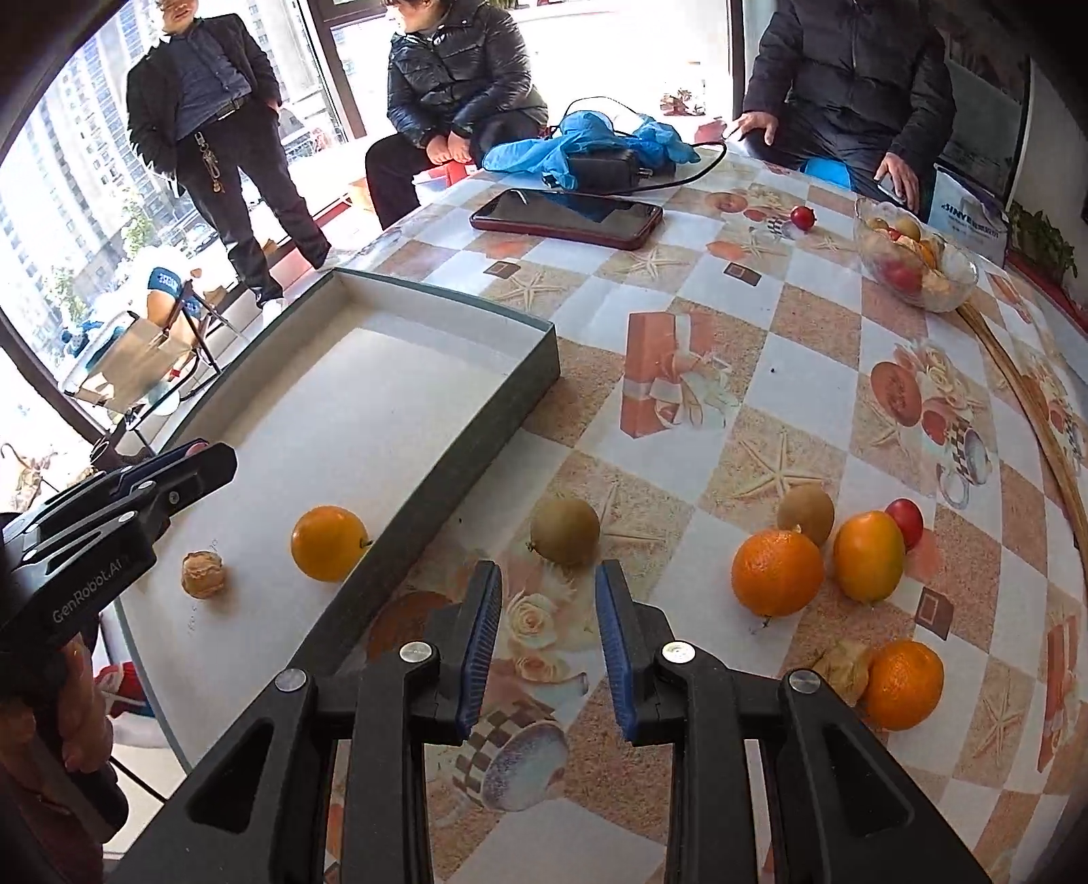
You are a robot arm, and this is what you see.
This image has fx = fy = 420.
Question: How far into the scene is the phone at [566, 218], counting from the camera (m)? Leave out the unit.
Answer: 0.303

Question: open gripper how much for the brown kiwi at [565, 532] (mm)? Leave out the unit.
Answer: 28

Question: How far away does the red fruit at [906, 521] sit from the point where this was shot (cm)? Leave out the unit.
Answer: 13.5

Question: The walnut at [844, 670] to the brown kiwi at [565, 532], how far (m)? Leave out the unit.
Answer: 0.119

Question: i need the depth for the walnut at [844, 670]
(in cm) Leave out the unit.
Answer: 10.7

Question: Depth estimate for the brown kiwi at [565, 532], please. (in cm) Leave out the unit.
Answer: 15.7

